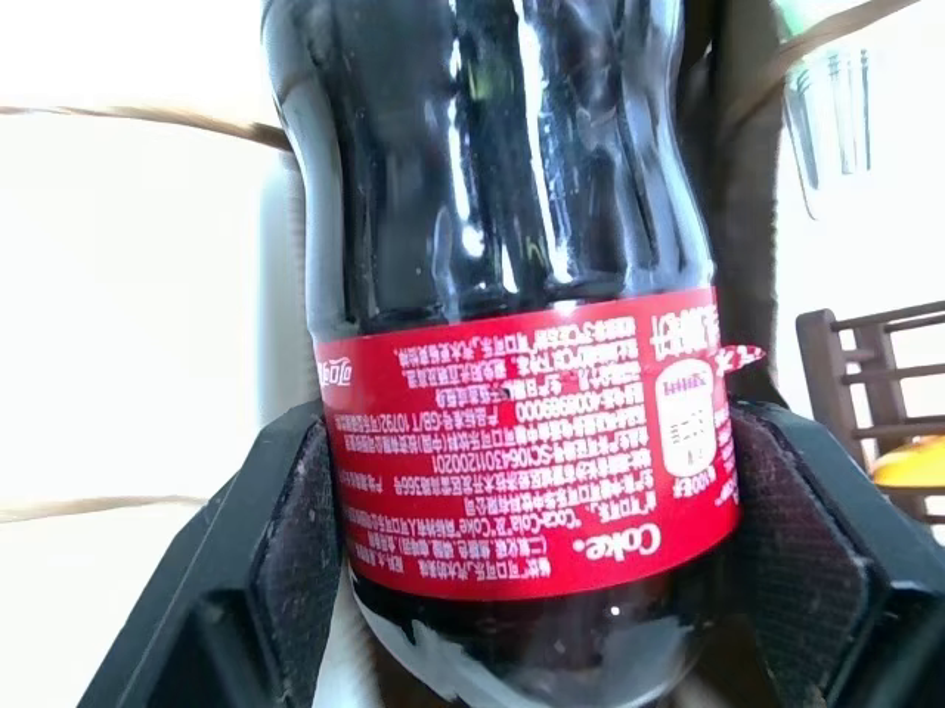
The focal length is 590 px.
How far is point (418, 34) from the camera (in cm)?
6.9
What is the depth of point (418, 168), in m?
0.07
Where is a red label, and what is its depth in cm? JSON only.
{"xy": [536, 453], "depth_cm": 6.3}
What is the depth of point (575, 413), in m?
0.06
